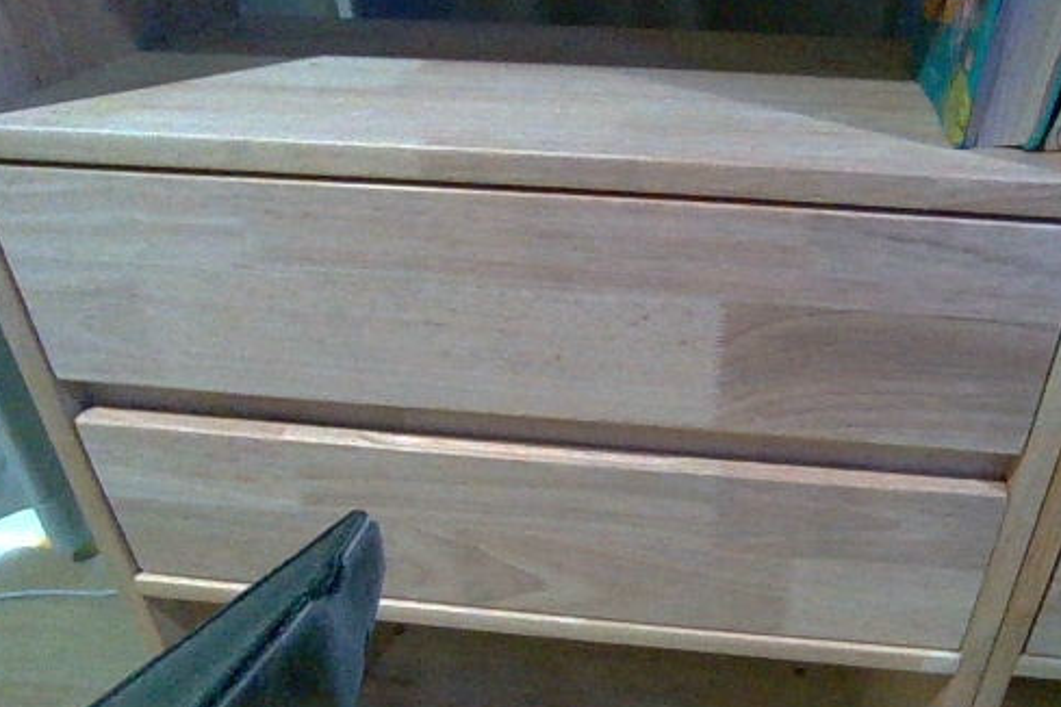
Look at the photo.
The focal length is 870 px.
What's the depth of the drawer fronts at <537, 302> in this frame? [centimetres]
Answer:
about 43.8cm
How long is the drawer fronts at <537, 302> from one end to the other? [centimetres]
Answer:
about 54.5cm
